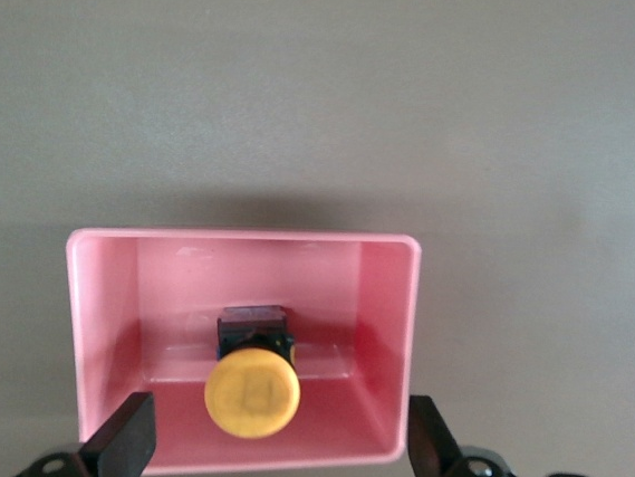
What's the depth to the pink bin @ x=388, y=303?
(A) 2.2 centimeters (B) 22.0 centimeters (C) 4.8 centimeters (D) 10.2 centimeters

B

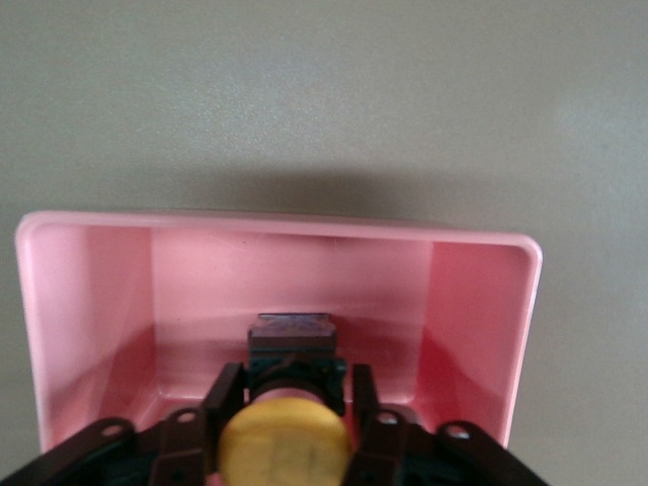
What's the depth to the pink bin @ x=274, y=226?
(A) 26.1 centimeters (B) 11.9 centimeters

B

